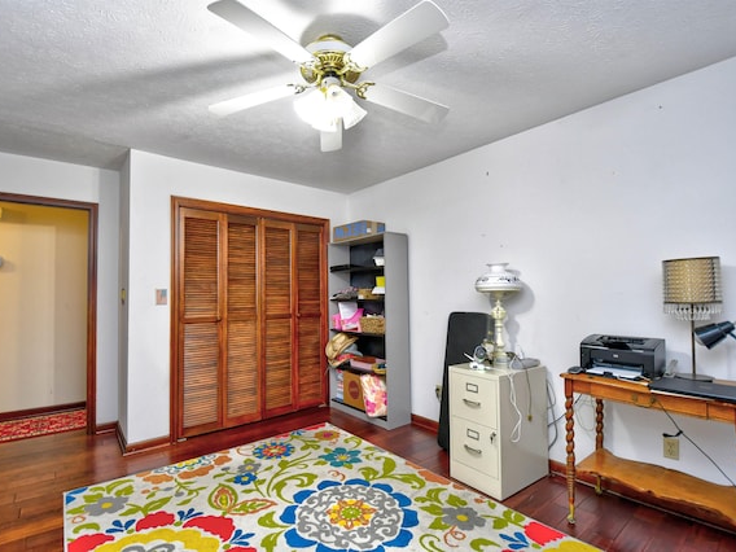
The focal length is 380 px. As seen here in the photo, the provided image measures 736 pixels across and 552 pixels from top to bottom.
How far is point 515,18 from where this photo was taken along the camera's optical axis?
164 cm

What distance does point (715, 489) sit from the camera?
193 centimetres

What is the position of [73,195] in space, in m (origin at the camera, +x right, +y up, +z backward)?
(-2.70, 0.74, -3.32)

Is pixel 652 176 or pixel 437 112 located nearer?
pixel 437 112

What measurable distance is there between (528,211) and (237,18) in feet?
7.56

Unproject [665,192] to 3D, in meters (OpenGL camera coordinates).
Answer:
(1.70, 0.48, -2.22)

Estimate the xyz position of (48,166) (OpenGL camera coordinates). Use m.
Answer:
(-2.82, 0.96, -3.20)

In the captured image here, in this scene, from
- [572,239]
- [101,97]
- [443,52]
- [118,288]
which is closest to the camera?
[443,52]

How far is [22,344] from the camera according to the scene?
3.76 m

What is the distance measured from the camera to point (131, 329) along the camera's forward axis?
2.96 meters

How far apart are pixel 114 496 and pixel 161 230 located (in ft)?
6.48

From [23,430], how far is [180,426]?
1610mm

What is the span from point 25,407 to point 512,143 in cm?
530

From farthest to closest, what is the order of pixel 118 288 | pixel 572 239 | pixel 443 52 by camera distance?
pixel 118 288, pixel 572 239, pixel 443 52

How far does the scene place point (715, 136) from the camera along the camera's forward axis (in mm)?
2071

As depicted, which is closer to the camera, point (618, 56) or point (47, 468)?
point (618, 56)

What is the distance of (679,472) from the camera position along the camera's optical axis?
212cm

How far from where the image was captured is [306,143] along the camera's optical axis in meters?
2.95

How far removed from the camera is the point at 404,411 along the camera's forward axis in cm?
360

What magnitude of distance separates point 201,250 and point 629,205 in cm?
327

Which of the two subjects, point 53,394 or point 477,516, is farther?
point 53,394

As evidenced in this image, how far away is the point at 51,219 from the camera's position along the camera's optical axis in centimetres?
396

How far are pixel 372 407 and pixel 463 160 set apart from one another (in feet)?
7.85
